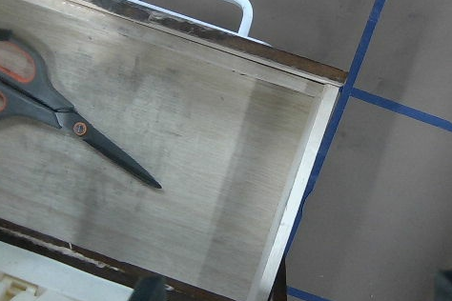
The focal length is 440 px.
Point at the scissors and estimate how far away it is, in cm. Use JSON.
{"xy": [12, 86], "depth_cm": 35.9}
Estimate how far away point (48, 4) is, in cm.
32.2
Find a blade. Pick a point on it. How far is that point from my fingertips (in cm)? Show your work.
Where the fingertips would meet: at (297, 282), depth ≈ 16.0 cm
Blade: at (72, 120), depth ≈ 36.3 cm
Forward = object depth - fingertip depth = 36.3 - 16.0 = 20.3 cm
Right of the fingertips ≈ -17.1 cm
Down from the fingertips ≈ -5.7 cm
Total distance = sqrt(forward^2 + right^2 + down^2) = sqrt(20.3^2 + (-17.1)^2 + (-5.7)^2) = 27.1 cm
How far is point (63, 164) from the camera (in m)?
0.369
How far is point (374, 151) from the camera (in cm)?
48.2
